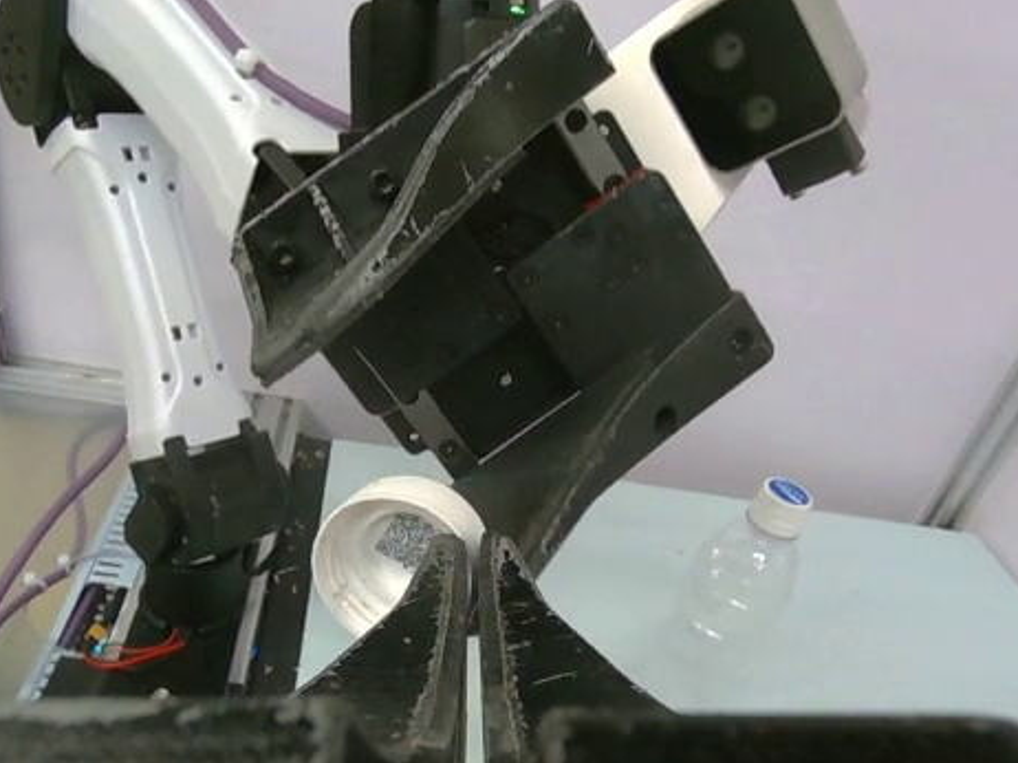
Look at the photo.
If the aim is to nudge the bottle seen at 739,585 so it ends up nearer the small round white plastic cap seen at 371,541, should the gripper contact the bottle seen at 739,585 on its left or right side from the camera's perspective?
Right.

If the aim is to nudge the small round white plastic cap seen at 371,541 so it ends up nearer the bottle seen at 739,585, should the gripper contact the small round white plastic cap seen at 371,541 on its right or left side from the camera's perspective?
Left.

